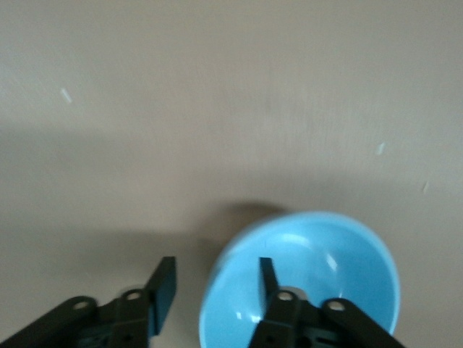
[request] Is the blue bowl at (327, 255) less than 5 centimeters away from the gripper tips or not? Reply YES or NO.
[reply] NO
